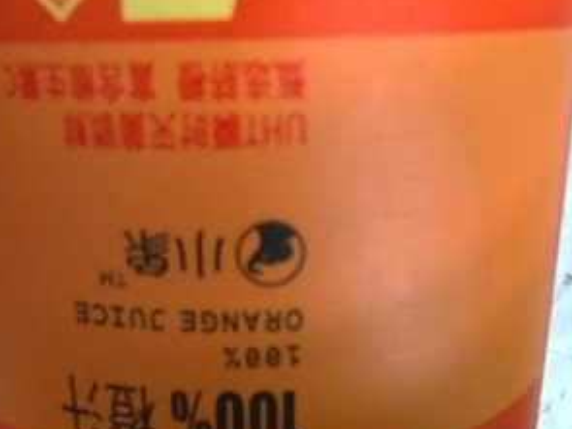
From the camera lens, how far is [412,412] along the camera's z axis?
0.184 ft

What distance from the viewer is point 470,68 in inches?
2.05

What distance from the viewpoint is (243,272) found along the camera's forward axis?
51 millimetres

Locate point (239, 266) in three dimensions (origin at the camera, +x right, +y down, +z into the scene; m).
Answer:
(-0.003, 0.004, 0.050)

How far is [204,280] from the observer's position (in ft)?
0.166

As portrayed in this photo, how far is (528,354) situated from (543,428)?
0.086 m

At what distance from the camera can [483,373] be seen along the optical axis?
2.34 inches

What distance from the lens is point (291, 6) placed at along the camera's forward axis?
47 mm

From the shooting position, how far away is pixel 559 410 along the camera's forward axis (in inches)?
5.57

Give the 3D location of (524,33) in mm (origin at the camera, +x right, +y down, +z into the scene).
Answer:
(16, -12, 54)

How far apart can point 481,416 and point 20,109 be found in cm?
4.2

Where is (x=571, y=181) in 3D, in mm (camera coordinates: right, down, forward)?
(48, -5, 133)

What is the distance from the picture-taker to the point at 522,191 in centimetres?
5.8

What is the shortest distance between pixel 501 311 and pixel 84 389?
0.105 ft

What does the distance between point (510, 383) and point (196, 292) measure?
28mm

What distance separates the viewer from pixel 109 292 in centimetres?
5.2

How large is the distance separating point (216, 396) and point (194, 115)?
0.77 inches
